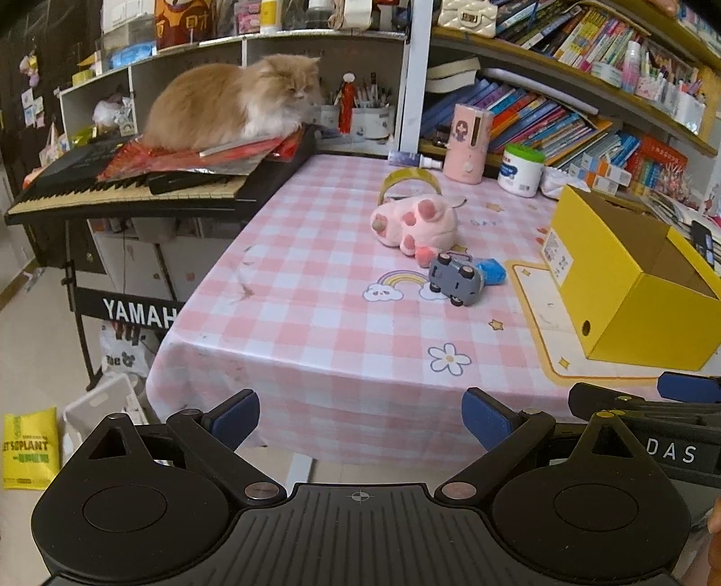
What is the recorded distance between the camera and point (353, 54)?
77.2 cm

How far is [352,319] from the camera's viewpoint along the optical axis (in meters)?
0.326

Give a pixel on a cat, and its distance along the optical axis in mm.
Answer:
(235,102), 545 mm

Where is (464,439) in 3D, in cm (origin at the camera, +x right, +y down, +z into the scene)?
(10.2, 12.8, 30.7)

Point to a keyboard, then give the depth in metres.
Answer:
(135,189), 0.527 metres

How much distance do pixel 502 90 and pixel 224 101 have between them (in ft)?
2.069

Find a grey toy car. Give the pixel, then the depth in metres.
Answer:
(455,278), 0.339 metres

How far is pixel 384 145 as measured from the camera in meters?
0.810

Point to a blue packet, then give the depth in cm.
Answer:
(492, 272), 37.2 cm

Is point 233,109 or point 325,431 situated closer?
point 325,431

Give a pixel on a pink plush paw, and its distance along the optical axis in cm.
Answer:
(417, 223), 37.7 cm

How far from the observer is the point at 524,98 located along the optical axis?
2.083 feet

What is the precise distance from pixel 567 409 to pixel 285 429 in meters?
0.290

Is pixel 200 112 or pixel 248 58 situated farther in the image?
pixel 248 58

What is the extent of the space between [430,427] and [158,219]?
3.466 feet

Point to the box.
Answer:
[631, 280]

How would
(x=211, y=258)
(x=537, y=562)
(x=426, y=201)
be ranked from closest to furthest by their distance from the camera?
(x=537, y=562), (x=426, y=201), (x=211, y=258)

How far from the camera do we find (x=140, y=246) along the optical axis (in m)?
1.021

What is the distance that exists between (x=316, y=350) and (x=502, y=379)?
0.169 m

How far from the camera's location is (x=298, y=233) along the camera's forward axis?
44.0 cm

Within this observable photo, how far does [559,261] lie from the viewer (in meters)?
0.394

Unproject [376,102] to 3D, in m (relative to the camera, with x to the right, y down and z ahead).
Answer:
(0.040, -0.569, 0.793)

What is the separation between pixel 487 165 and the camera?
0.702 meters
